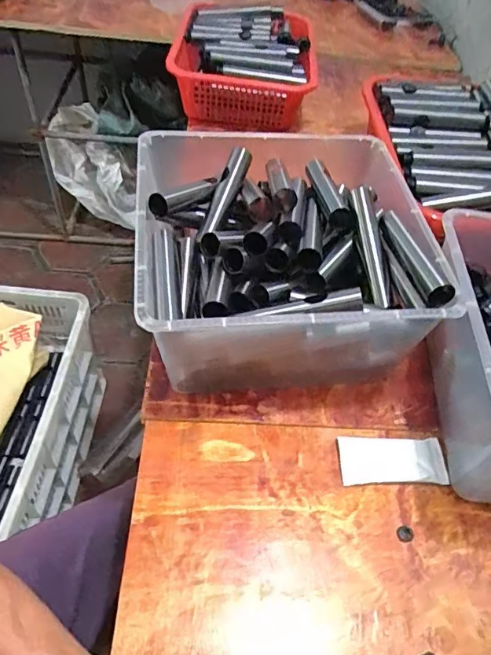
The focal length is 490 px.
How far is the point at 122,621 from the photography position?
1.278ft

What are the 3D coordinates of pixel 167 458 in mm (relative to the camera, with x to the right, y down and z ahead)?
(-76, 129, 482)

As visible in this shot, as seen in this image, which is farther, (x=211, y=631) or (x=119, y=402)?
(x=119, y=402)

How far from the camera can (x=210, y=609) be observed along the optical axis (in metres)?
0.402

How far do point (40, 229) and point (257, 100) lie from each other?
1082 mm

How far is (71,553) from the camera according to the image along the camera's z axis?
21.81 inches

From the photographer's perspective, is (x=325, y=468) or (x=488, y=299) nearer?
(x=325, y=468)

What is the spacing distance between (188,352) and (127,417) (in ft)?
2.654

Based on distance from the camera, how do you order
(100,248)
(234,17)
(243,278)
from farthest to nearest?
(100,248) > (234,17) > (243,278)

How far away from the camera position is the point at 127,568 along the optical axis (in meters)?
0.413

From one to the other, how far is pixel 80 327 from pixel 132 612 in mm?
732

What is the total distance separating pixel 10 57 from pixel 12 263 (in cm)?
66.0

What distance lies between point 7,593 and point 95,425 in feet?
2.949

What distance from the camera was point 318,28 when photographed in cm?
115.7

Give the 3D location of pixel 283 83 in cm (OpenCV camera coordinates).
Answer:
(6.2, -39.4, 80.3)

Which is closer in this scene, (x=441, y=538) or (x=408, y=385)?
(x=441, y=538)

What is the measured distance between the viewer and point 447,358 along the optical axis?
0.508m

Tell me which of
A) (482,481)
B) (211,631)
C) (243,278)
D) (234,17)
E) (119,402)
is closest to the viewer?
(211,631)

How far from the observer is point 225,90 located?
0.813 m

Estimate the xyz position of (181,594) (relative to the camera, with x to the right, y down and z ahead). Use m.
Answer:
(-0.053, 0.223, 0.407)

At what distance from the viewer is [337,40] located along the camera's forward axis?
1.166m

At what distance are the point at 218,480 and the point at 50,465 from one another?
1.880 ft

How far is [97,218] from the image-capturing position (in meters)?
1.629
